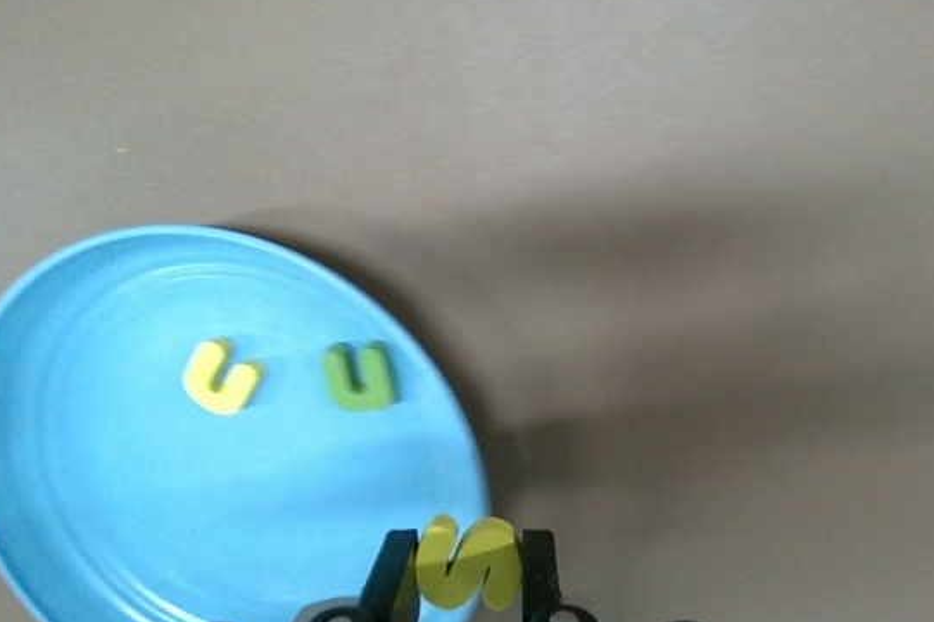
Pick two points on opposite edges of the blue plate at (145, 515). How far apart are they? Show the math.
Actual size: about 16.0 cm
Edges: (90, 240), (298, 609)
Size in pixels = sqrt((298 - 90)^2 + (609 - 240)^2) = 424 px
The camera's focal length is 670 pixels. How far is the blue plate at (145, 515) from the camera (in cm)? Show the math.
Depth = focal length * actual size / size in pixels = 670 * 16.0 / 424 = 25.3 cm
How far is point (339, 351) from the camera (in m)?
0.23
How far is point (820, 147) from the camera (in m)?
0.20
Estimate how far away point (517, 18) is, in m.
0.20
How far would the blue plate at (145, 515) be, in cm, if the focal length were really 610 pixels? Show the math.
Depth = focal length * actual size / size in pixels = 610 * 16.0 / 424 = 23.0 cm
